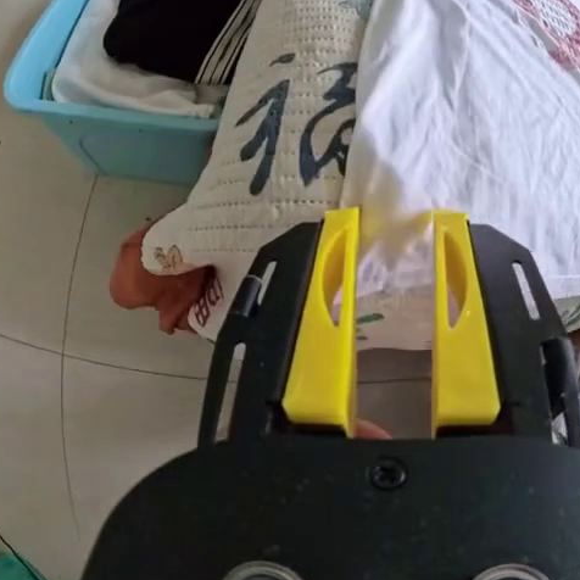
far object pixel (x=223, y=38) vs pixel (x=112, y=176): pixel (x=112, y=176)
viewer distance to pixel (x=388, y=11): 0.198 metres
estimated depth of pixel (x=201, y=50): 0.448 metres
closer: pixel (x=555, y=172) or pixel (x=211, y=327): pixel (x=555, y=172)
